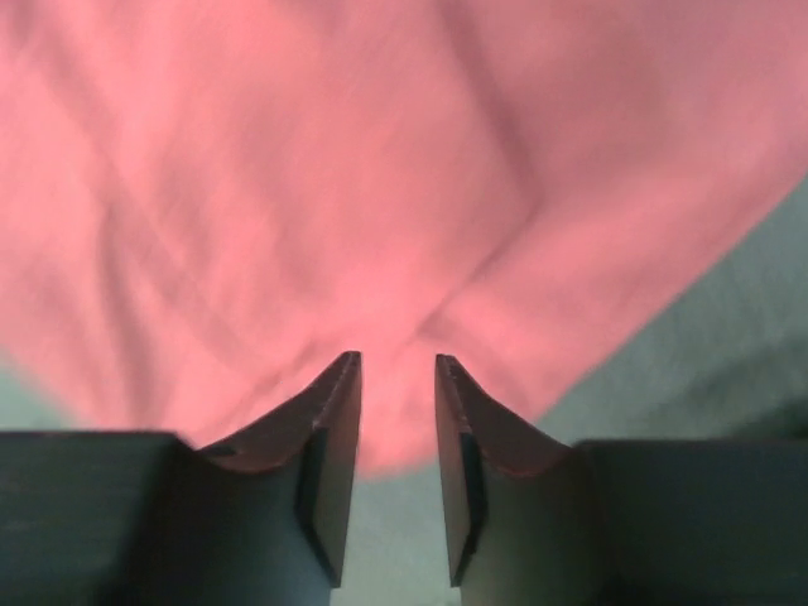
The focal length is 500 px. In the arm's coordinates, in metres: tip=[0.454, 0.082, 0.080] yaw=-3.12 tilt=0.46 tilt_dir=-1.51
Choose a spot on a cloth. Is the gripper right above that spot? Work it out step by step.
Cloth: at (250, 190)
Going straight down, the gripper lands at: (402, 282)
Gap right in the image ~ -0.060 m
Gap up in the image ~ 0.038 m
Image right, in the arm's axes = (cos(yaw), sin(yaw)) = (cos(-3.12), sin(-3.12)) = (-1.000, -0.022)
Image up, in the arm's axes = (-sin(yaw), cos(yaw)) = (0.022, -1.000)
Move = gap right * image right + gap up * image up = -0.060 * (-1.000, -0.022) + 0.038 * (0.022, -1.000) = (0.061, -0.037) m
Target = tip + move = (0.454, 0.082) + (0.061, -0.037) = (0.515, 0.045) m
Length of the move = sqrt(0.061**2 + (-0.037)**2) = 0.071 m
Lined up (within 0.02 m)? 0.071 >= 0.02, so no
